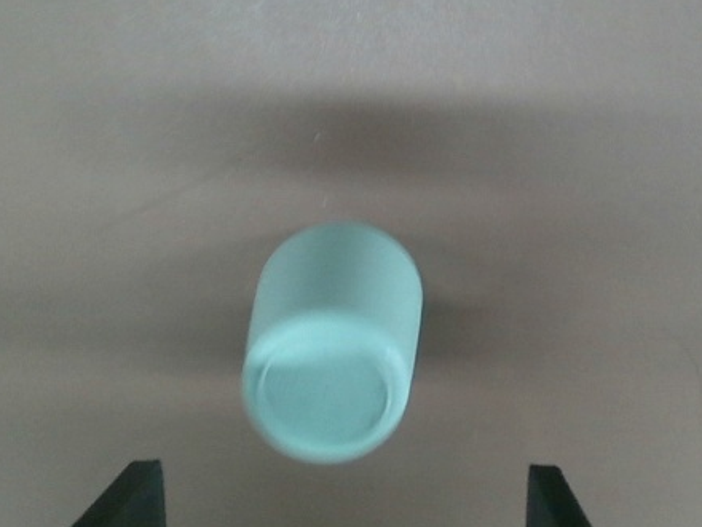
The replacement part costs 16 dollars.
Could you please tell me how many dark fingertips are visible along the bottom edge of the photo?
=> Two
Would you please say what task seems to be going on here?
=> Reaching to pick up a cup
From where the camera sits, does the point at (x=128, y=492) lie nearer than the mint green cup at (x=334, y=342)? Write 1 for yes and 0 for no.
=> 1
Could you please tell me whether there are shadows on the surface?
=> Yes, there are soft shadows on the surface.
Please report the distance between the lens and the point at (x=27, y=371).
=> It's roughly 29.4cm from the lens.
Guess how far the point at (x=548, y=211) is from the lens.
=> Maybe 26.1cm.
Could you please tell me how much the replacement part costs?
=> 16 dollars
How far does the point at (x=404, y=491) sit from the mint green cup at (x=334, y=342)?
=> 13.8cm or so.
